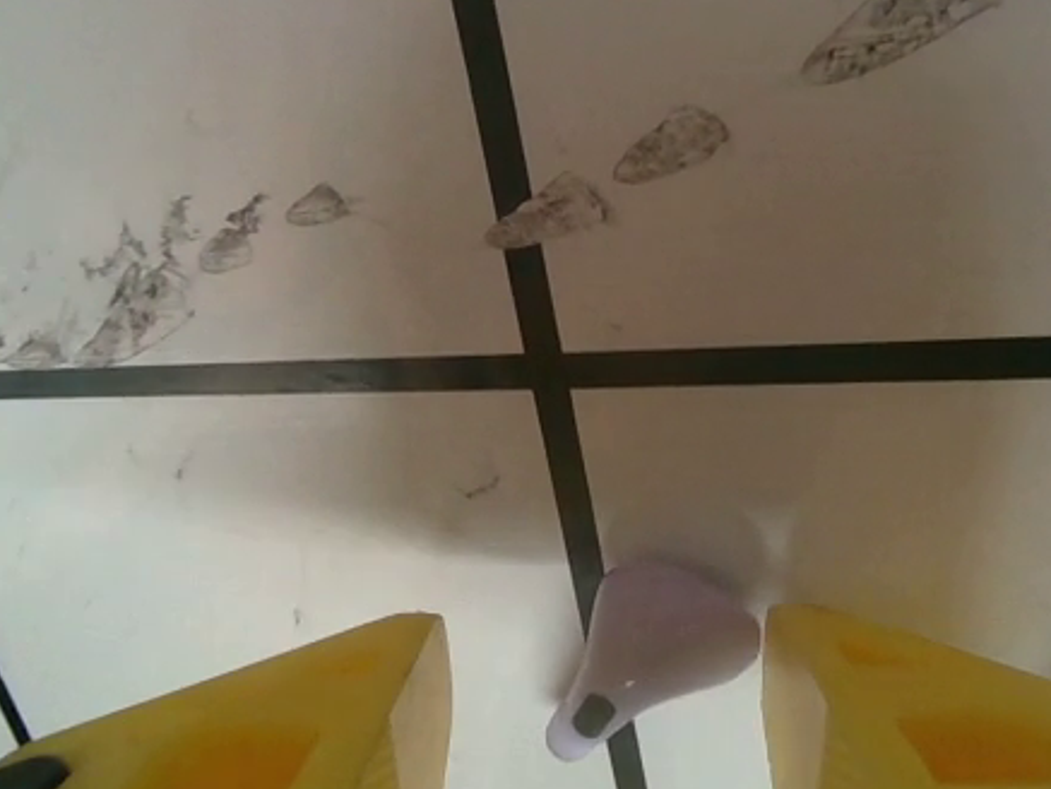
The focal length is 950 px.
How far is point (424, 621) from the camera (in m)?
0.086
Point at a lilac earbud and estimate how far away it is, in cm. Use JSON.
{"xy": [667, 638], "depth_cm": 9.2}
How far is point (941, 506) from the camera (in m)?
0.088
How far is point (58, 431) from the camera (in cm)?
11.7
